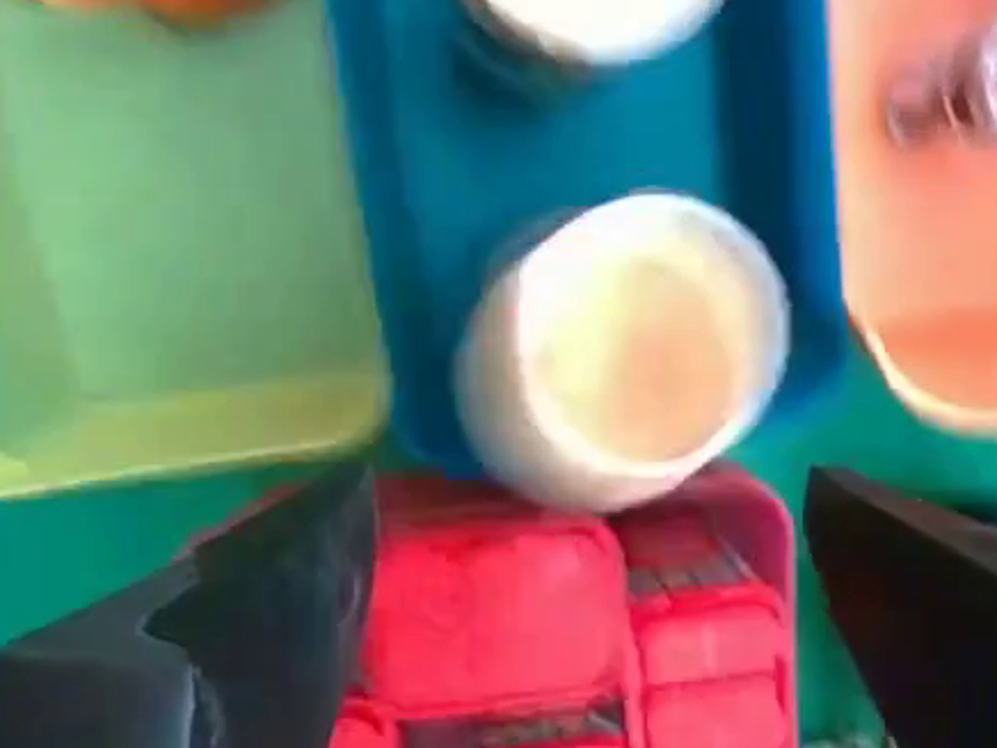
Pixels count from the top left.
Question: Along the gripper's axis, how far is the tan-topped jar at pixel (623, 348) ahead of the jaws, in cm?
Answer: It's 4 cm.

